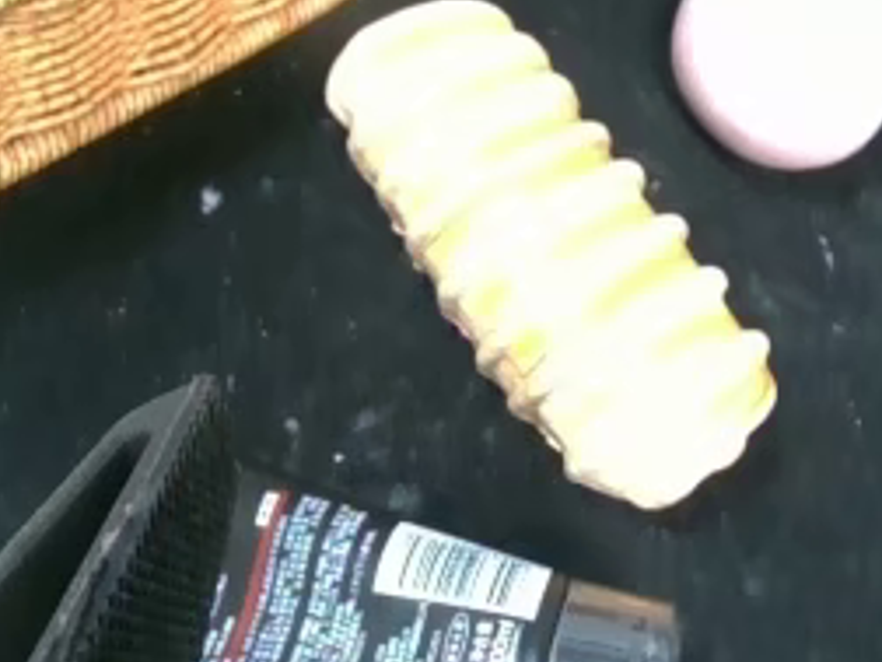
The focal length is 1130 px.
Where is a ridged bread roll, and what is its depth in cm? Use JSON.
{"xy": [624, 366], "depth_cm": 27.0}
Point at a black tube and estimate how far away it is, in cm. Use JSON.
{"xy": [414, 656], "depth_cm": 23.4}
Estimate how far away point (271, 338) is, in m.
0.287
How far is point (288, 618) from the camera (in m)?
0.243
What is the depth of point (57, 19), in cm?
24.9
